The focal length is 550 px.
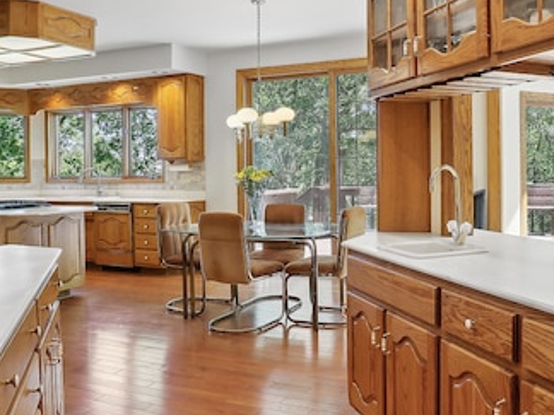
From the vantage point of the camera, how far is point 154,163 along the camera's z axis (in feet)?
25.2

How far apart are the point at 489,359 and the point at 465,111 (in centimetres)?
150

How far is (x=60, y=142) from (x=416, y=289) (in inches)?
292

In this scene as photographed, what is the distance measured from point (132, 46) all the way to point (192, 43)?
763 mm

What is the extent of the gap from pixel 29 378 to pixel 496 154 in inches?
96.4

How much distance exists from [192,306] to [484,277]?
3542 millimetres

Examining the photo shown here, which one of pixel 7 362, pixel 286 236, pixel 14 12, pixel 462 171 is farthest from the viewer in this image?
pixel 14 12

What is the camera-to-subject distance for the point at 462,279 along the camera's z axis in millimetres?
1773

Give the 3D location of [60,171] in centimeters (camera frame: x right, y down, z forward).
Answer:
(-299, -53, 845)

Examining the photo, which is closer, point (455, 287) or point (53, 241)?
point (455, 287)

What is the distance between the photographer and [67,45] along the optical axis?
5.43m

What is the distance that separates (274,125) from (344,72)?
160cm

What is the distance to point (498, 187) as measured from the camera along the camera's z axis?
10.1 ft

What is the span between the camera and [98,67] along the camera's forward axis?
723 cm

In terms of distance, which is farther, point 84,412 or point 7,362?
point 84,412

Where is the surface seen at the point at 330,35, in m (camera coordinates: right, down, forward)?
(0.62, -1.94, 6.12)

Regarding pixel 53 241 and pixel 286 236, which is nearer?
pixel 286 236

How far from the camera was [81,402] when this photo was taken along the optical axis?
325 cm

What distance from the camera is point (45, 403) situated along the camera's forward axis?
2163 mm

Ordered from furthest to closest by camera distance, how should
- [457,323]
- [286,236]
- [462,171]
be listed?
1. [286,236]
2. [462,171]
3. [457,323]

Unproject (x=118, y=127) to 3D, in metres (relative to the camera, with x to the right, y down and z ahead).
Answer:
(-2.09, -1.11, 7.93)

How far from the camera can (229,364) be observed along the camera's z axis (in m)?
3.69

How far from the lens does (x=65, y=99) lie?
8049 millimetres
